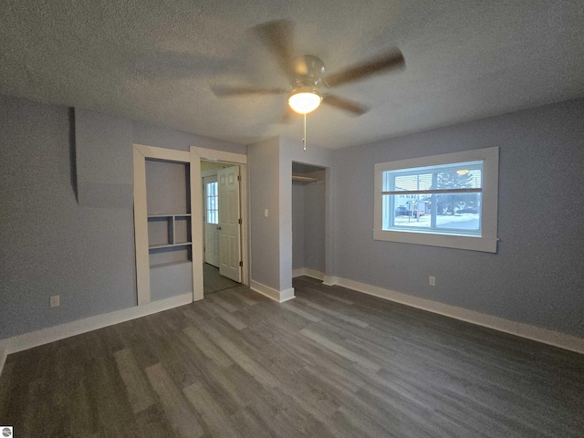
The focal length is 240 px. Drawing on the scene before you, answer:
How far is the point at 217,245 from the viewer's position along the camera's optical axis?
16.2 feet

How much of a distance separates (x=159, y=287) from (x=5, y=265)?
4.51 ft

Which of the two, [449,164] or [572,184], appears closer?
[572,184]

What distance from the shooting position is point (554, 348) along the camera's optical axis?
2.30 meters

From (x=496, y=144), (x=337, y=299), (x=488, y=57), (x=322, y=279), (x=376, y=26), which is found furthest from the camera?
(x=322, y=279)

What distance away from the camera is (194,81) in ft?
6.25

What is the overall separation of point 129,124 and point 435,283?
4.25 m

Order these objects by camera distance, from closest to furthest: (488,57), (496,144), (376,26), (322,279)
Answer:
(376,26), (488,57), (496,144), (322,279)

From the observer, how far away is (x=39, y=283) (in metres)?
2.34

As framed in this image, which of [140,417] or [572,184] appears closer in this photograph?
[140,417]

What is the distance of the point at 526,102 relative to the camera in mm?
2297

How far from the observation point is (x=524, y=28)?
1343mm

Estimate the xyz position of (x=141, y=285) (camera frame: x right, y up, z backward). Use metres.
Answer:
(-1.87, -0.83, -2.94)

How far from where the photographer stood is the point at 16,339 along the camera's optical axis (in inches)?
88.4

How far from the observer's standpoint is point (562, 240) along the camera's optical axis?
232cm

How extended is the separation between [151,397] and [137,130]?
2.77 m

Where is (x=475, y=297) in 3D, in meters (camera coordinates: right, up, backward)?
(2.18, -0.92, -2.79)

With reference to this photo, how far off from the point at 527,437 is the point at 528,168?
7.78ft

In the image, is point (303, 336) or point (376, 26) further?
point (303, 336)

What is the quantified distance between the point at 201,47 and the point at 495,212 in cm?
325

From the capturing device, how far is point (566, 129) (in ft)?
7.45

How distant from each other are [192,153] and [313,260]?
2.87 metres

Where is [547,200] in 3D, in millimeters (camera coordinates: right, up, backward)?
(2576, 188, -2369)
